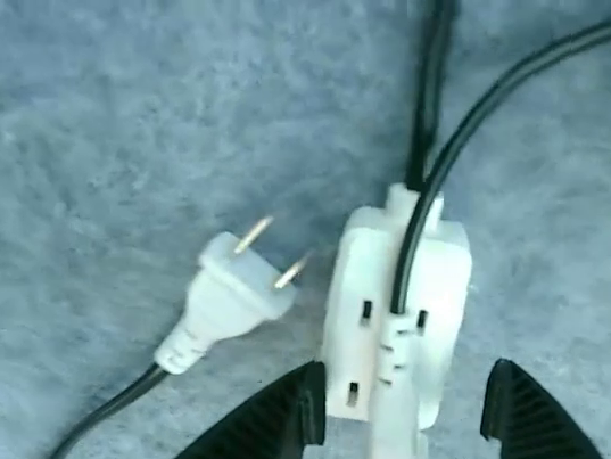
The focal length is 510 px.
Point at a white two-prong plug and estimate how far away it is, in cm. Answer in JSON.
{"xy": [233, 291], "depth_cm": 12.9}
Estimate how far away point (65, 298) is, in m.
0.143
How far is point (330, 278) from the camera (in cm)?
13.6
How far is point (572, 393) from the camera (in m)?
0.149
